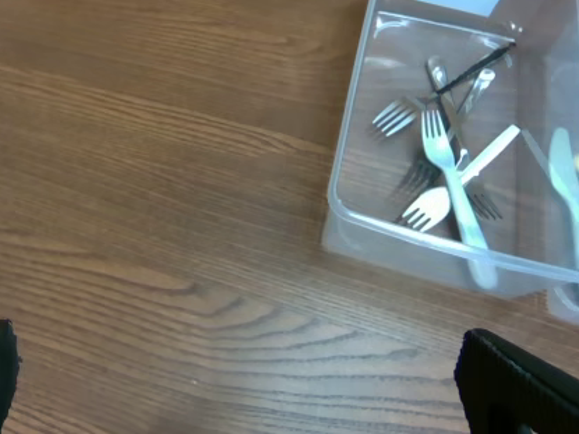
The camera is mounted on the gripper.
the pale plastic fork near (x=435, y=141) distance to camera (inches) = 16.1
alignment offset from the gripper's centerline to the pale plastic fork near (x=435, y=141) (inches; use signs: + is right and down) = [+7.0, +2.9]
